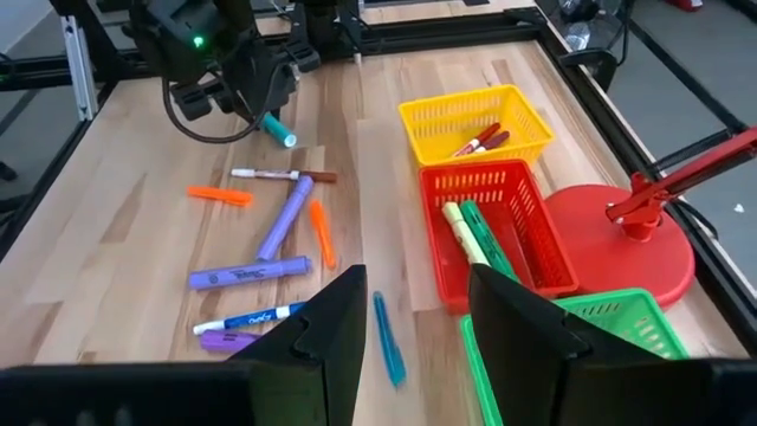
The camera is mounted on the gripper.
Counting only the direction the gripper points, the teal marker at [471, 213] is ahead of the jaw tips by 28.2 centimeters.
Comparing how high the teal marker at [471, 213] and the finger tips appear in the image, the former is higher.
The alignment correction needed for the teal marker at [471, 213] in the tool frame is 7.9 centimeters to the right and 8.8 centimeters down.
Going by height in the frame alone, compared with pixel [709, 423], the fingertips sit higher.
